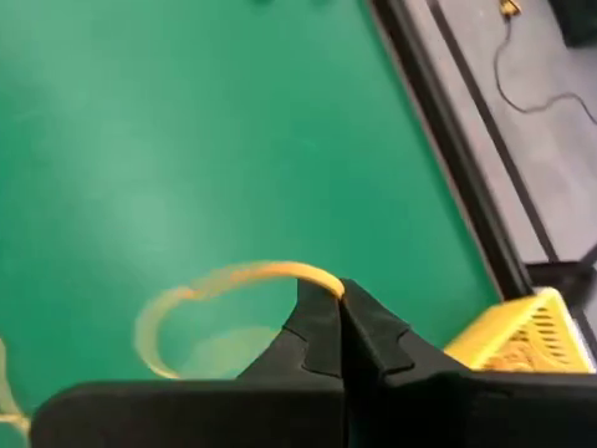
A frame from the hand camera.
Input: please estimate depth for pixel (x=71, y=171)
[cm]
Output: 22.9 cm
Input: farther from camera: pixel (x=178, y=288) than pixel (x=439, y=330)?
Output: no
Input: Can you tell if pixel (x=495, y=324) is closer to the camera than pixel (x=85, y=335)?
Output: no
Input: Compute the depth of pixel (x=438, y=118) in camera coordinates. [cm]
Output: 35.8 cm
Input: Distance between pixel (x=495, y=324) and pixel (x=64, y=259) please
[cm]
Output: 29.8 cm
